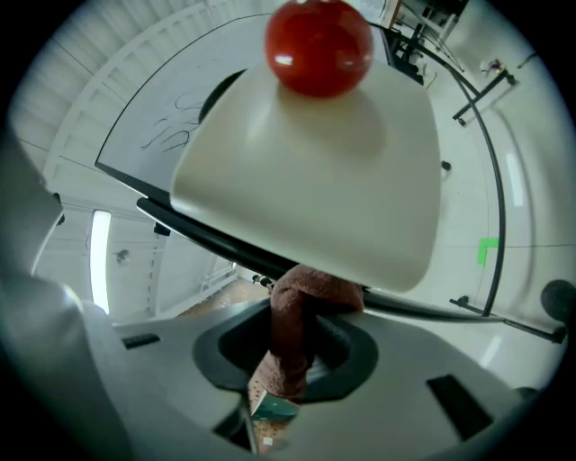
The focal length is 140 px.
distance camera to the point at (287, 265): 12.0 centimeters
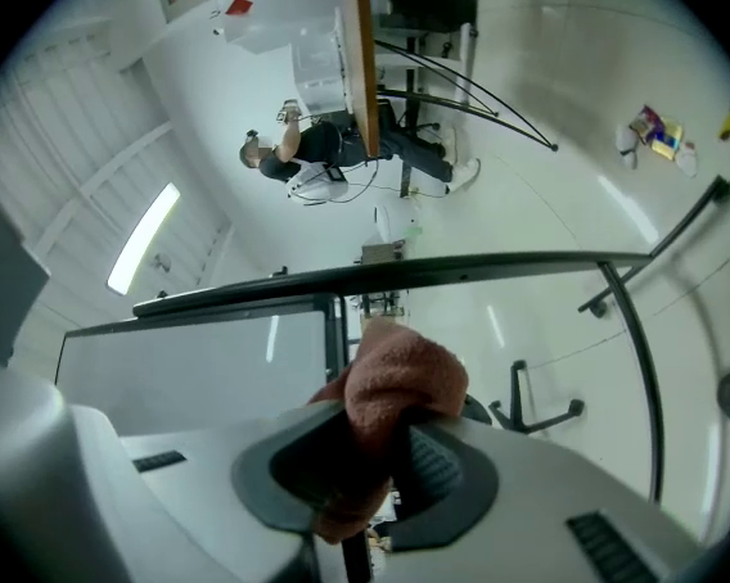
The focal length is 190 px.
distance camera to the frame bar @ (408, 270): 18.3 centimeters
